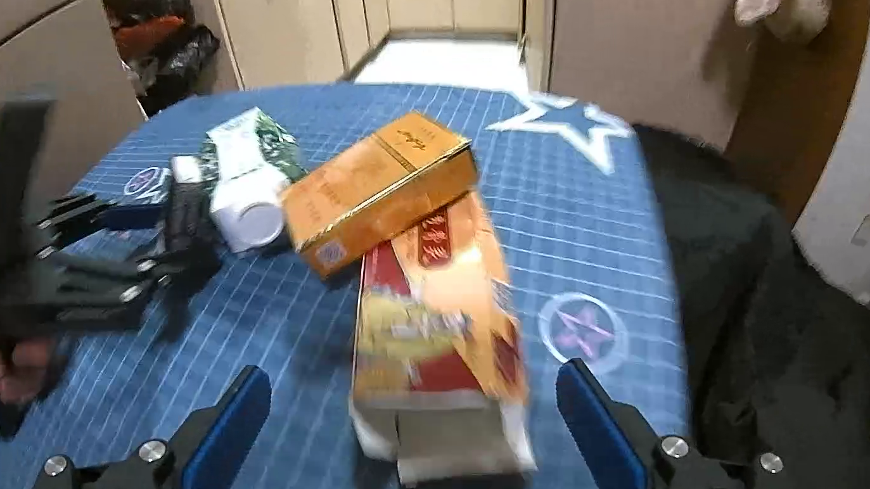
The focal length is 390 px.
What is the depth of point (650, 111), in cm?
71.8
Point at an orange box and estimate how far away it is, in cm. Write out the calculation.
Pixel: (412, 166)
Edges: (292, 241), (461, 136)
Apparent size = sqrt((461 - 292)^2 + (241 - 136)^2) = 199 px
True size: about 8.6 cm
Distance = focal length * true size / apparent size = 390 * 8.6 / 199 = 16.9 cm
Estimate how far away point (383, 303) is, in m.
0.151
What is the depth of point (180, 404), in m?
0.152
